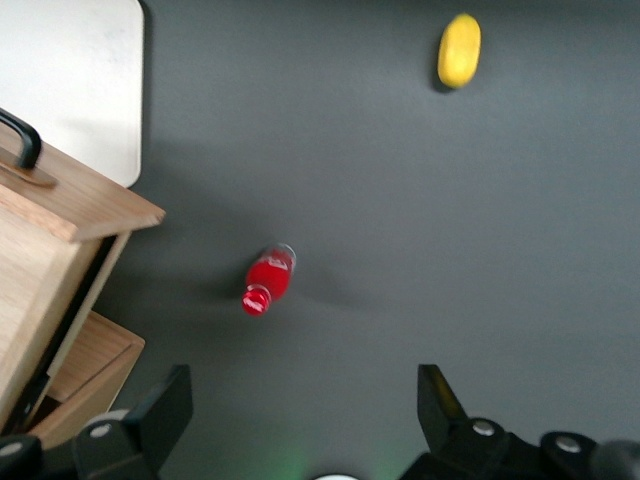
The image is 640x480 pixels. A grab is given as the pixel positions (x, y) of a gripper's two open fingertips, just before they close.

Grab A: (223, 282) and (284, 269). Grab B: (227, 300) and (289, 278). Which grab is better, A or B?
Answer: B

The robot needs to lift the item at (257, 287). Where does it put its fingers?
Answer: [[239, 284], [279, 303]]

